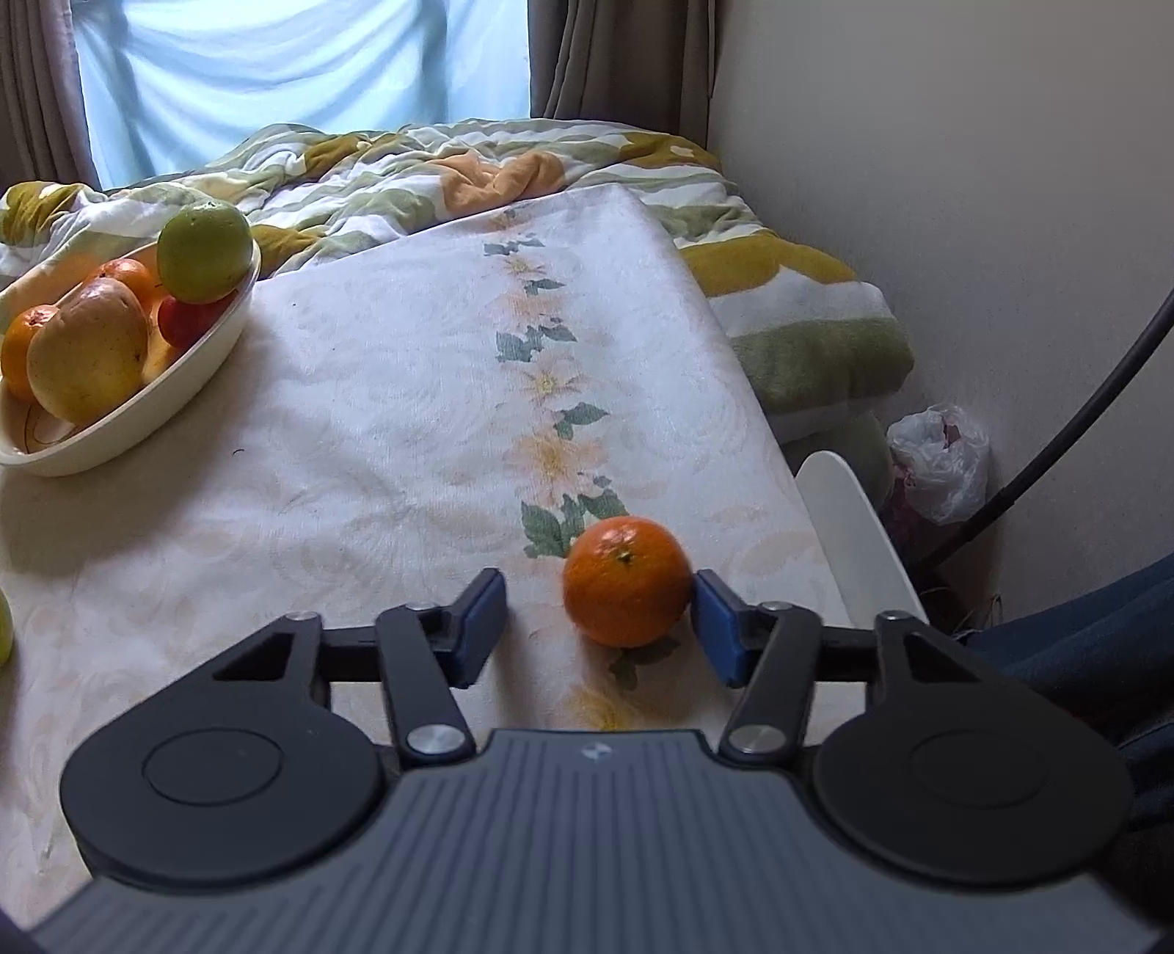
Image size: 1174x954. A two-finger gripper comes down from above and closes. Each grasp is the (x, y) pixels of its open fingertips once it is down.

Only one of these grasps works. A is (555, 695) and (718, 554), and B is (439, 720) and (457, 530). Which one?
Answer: A

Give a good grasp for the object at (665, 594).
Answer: [[525, 576], [708, 613]]

